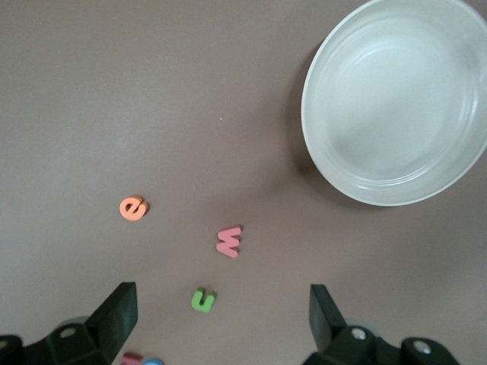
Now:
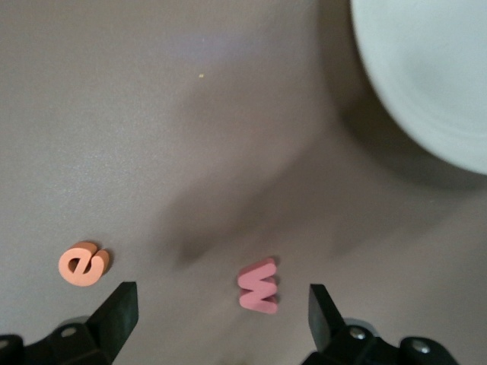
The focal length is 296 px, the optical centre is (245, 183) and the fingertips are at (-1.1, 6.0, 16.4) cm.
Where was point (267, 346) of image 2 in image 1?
[227, 276]
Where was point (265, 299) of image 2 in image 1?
[231, 248]
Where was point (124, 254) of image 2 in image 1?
[157, 206]
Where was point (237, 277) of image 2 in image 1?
[218, 232]
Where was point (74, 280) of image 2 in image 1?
[127, 216]
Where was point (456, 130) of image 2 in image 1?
[351, 174]
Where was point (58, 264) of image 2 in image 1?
[120, 205]
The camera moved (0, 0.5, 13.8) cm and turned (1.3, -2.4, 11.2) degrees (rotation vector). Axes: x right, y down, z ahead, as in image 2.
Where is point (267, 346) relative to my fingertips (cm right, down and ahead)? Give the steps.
Same point in image 1: (227, 276)
Lens distortion: small
With the camera's turn undone = (227, 276) rotated by (-1.3, 2.4, -11.2) degrees = (258, 284)
Disparity in y = 284 − 346 = -62 px
Pixels from centre = 284 − 183 = 101 px
Depth = (focal length × move down − pixels from centre × move ahead) / disparity = (296 × 0.5 − 101 × 13.8) / (-62) = (148 − 1393.8) / (-62) = -1245.8 / (-62) = 20.1 cm
Right of the camera = (x − centre x) × depth / focal length = (267 − 245) × 20.1 / 296 = 1.5 cm
Down from the camera = (y − centre y) × depth / focal length = (346 − 183) × 20.1 / 296 = 11.1 cm
From the fingertips = (right, down, depth) − fingertips = (1.5, 11.1, 20.1) − (-1.1, 6.0, 16.4) = (2.6, 5.1, 3.7) cm
Would closing now pinch that exact spot? no
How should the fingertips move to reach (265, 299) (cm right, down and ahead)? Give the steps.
Same point in image 1: (231, 248)
Lens distortion: small
With the camera's turn undone = (231, 248) rotated by (-1.3, 2.4, -11.2) degrees = (257, 255)
Disparity in y = 255 − 299 = -44 px
Pixels from centre = 255 − 183 = 72 px
Depth = (focal length × move down − pixels from centre × move ahead) / disparity = (296 × 0.5 − 72 × 13.8) / (-44) = (148 − 993.6) / (-44) = -845.6 / (-44) = 19.2 cm
Right of the camera = (x − centre x) × depth / focal length = (265 − 245) × 19.2 / 296 = 1.3 cm
Down from the camera = (y − centre y) × depth / focal length = (299 − 183) × 19.2 / 296 = 7.5 cm
From the fingertips = (right, down, depth) − fingertips = (1.3, 7.5, 19.2) − (-1.1, 6.0, 16.4) = (2.4, 1.5, 2.8) cm
Would closing now pinch that exact spot? no
